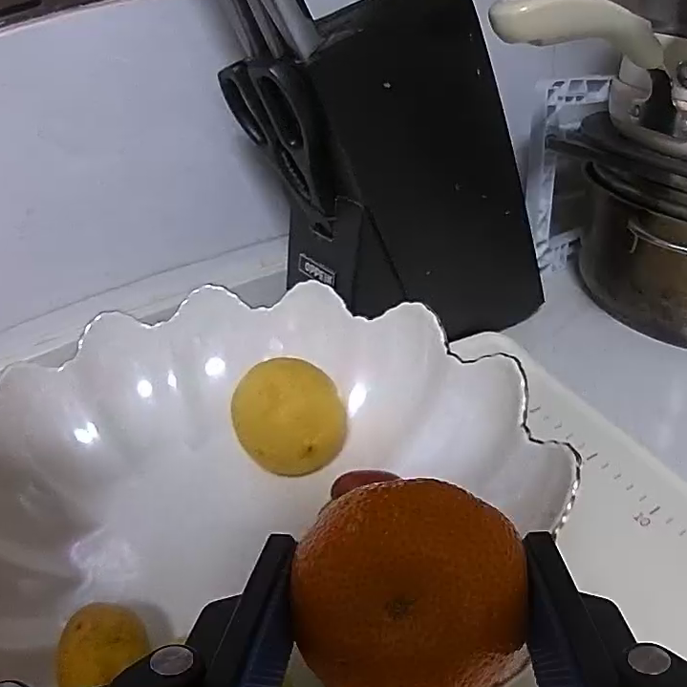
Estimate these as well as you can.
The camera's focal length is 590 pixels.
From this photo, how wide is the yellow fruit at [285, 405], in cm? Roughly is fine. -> 5 cm.
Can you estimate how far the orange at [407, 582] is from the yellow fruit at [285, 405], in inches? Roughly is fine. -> 7 in.
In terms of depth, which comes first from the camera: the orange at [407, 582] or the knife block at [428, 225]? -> The orange.
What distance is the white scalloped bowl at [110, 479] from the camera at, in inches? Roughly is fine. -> 11 in.
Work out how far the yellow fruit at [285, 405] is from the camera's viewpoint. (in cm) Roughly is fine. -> 27 cm.
